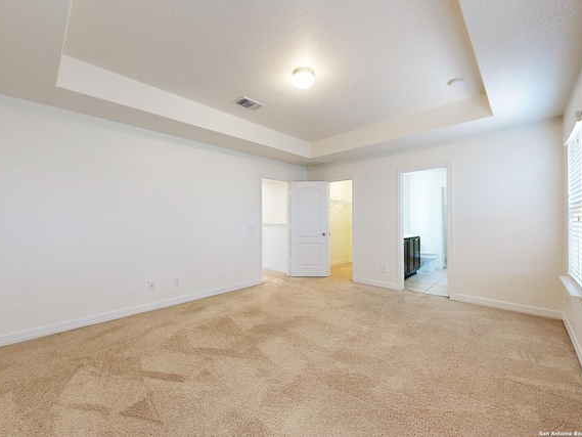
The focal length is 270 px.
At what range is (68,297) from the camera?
3.00 metres

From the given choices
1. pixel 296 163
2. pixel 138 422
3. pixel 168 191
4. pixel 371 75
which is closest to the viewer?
pixel 138 422

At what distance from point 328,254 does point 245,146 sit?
2756 millimetres

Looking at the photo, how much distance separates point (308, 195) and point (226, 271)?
7.46 ft

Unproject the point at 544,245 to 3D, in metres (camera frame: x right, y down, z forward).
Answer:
(3.09, 0.32, 3.14)

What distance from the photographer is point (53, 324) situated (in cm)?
289

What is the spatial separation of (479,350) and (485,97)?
2.71 m

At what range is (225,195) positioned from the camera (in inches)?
175

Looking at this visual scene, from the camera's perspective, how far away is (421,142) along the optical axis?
392 centimetres

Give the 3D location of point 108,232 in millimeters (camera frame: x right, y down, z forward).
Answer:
(-2180, 170, 3280)

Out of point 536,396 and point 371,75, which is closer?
point 536,396

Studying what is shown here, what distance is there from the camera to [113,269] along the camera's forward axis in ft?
10.8

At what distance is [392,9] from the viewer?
1823mm

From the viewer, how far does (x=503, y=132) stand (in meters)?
3.42

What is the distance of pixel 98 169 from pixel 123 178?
26 centimetres

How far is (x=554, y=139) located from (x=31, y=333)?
6.12 meters

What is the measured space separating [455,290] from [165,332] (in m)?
3.87

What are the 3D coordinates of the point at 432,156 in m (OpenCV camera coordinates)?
(2.21, -0.98, 4.10)

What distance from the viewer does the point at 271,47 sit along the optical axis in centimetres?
226

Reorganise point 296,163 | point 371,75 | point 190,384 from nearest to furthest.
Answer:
point 190,384, point 371,75, point 296,163

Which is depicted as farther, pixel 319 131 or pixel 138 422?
pixel 319 131

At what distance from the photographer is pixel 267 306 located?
12.1 ft

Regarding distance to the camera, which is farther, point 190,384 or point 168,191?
point 168,191
